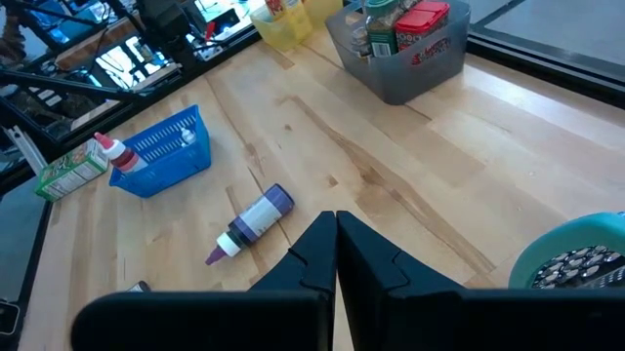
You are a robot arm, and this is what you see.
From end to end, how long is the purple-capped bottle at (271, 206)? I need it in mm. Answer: Approximately 120 millimeters
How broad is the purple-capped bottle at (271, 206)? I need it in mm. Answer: Approximately 34 millimeters
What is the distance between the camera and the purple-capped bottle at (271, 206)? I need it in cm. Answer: Approximately 36.0 centimeters
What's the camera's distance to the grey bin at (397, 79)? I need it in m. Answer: Approximately 0.403 meters
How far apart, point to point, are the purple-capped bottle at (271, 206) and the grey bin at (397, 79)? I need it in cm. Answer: Approximately 22.6 centimeters
